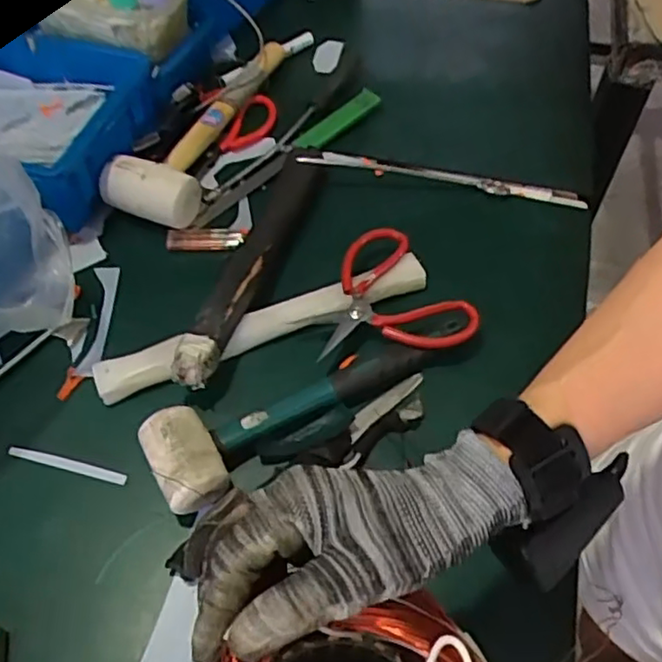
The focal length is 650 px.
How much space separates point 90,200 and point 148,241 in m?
0.06

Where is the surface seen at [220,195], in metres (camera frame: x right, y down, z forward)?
(-0.111, -0.136, 0.655)

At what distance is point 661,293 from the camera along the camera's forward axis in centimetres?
30.8

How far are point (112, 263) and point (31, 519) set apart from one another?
0.25 meters

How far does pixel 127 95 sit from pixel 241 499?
48.1 cm

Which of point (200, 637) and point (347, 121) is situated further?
point (347, 121)

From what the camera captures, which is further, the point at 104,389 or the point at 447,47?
the point at 447,47

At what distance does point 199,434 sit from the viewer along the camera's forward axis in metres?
0.48

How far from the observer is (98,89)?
26.89 inches

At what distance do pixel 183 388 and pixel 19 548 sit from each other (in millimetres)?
163

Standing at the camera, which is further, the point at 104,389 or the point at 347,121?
the point at 347,121

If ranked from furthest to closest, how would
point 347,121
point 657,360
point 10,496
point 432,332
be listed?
point 347,121 → point 432,332 → point 10,496 → point 657,360

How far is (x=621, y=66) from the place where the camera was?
728 millimetres

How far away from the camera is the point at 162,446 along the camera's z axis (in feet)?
1.54

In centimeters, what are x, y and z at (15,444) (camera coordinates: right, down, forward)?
(-24.8, 8.9, 51.4)

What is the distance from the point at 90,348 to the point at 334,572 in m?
0.37

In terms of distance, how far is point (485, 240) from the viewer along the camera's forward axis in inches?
26.53

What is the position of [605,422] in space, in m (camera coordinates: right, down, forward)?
(0.129, 0.043, 0.309)

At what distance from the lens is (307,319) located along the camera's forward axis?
0.56 metres

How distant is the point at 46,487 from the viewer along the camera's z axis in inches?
19.57

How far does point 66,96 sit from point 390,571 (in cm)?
62.2

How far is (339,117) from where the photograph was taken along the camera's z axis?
0.71 metres

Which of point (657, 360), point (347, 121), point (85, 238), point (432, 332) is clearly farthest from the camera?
point (347, 121)
